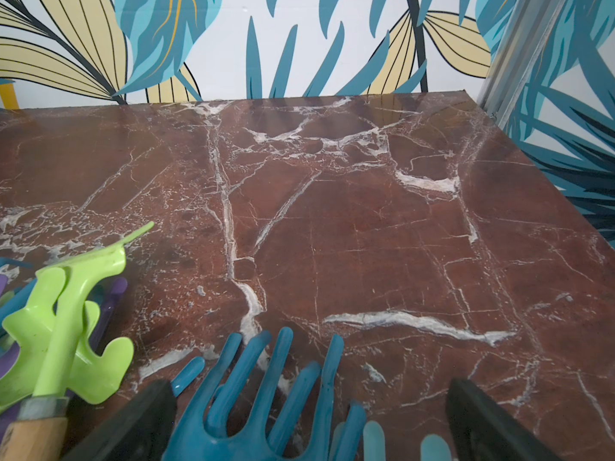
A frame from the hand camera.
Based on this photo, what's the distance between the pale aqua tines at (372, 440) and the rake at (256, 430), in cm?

It's about 6.4 centimetres.

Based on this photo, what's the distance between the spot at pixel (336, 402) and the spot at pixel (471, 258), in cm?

It's about 15.5 centimetres.

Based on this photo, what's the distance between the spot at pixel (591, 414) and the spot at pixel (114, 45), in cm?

It's about 55.3 centimetres.

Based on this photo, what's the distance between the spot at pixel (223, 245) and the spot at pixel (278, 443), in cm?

It's about 14.6 centimetres.

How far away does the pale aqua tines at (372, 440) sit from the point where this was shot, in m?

It's about 0.158 metres away.

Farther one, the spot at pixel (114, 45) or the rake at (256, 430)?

That's the spot at pixel (114, 45).

